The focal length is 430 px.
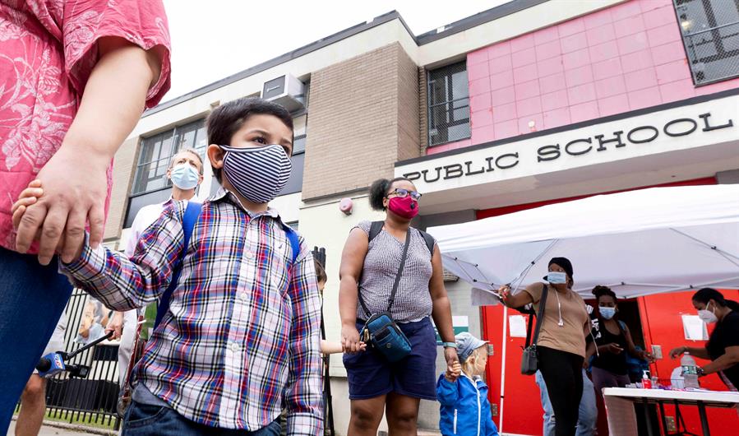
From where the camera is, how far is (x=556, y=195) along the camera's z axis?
306 inches

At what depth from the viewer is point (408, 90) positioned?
921 cm

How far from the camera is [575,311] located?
13.9 feet

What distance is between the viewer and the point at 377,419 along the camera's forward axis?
2.65 m

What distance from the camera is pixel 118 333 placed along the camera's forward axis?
9.89 feet

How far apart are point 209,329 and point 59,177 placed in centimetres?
61

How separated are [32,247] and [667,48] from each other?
362 inches

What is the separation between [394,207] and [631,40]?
702 centimetres

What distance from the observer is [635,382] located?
571 centimetres

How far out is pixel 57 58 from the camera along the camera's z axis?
981 mm

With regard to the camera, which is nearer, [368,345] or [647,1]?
[368,345]

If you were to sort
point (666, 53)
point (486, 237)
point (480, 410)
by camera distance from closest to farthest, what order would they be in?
point (480, 410) → point (486, 237) → point (666, 53)

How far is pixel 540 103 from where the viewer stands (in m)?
8.20

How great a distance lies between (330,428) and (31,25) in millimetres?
5569

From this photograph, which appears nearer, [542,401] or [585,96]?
[542,401]

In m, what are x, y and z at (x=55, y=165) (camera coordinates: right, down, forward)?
(-0.58, -0.10, 0.79)

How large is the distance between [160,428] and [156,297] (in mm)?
346

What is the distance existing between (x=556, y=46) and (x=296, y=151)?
19.6 ft

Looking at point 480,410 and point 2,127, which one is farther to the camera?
point 480,410

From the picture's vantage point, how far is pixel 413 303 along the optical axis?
285 centimetres

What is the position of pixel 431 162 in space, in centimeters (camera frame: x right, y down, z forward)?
(115, -102, 790)

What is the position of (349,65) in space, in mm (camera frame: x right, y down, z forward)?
(-452, -3494, 9852)

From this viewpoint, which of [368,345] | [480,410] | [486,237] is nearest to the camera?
[368,345]
